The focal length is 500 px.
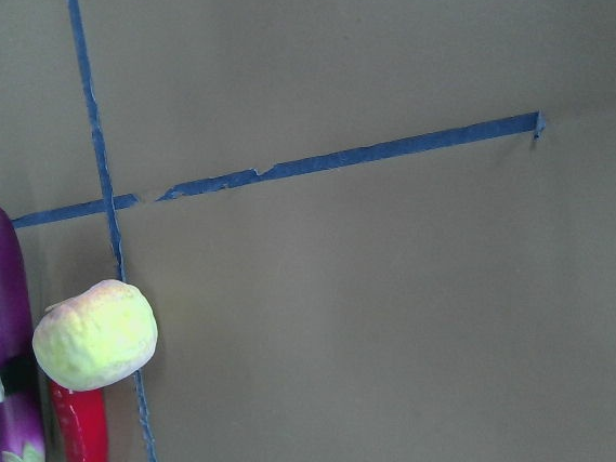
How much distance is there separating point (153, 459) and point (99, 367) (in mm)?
115

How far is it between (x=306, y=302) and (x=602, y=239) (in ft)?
0.60

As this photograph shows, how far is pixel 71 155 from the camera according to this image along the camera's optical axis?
1.292 feet

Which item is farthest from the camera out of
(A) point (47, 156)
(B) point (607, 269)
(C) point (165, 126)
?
(A) point (47, 156)

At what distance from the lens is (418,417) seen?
0.33 metres

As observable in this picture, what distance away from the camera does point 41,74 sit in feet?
1.30

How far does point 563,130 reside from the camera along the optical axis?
0.28 metres

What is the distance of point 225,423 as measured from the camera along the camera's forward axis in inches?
14.61

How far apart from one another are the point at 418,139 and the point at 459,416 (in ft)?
0.58

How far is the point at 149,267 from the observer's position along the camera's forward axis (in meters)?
0.38

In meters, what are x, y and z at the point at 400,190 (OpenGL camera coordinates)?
(0.058, 0.025, -0.317)

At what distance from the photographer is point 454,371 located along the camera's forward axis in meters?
0.32

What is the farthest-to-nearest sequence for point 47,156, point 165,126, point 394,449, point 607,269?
point 47,156 → point 165,126 → point 394,449 → point 607,269

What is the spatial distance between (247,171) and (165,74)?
9.6 cm

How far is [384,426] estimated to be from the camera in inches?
13.13

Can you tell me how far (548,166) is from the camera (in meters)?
0.29

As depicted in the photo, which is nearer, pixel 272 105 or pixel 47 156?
pixel 272 105

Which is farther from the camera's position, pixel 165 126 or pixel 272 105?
pixel 165 126

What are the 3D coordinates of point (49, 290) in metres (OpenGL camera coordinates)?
(-0.214, -0.049, -0.412)

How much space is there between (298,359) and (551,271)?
172 millimetres

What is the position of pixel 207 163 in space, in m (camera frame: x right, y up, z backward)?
(-0.072, 0.048, -0.358)

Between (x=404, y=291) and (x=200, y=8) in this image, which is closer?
(x=404, y=291)
